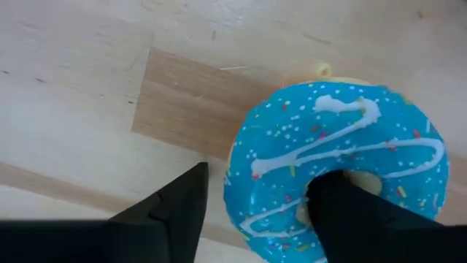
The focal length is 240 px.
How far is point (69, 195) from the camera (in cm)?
11.3
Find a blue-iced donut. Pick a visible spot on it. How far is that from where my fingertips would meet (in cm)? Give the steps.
Where the fingertips would meet: at (257, 173), depth ≈ 10.9 cm
Blue-iced donut: at (336, 147), depth ≈ 7.6 cm
Forward = object depth - fingertip depth = 7.6 - 10.9 = -3.3 cm
Right of the fingertips ≈ 2.2 cm
Down from the fingertips ≈ -1.4 cm
Total distance = √(forward² + right² + down²) = √((-3.3)² + 2.2² + (-1.4)²) = 4.2 cm
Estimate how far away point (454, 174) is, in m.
0.115
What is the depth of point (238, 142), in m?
0.083
